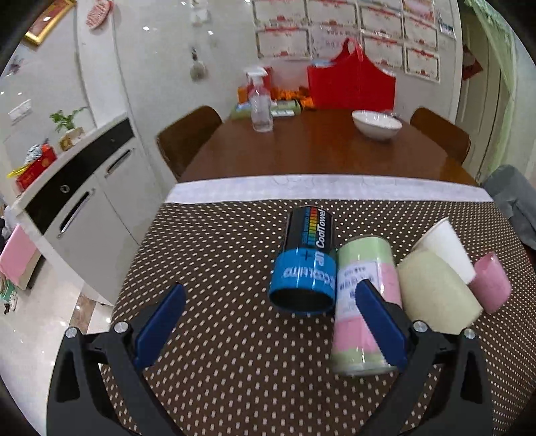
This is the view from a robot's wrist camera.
Which half of the photo could you skip when looking for the part of the pink-and-green tin at (x=350, y=330), right or left?
Left

A person stands in front of the camera, facing it. Which of their hands, right or left, is nearer to the pink-and-green tin at (x=350, y=330)?
Left

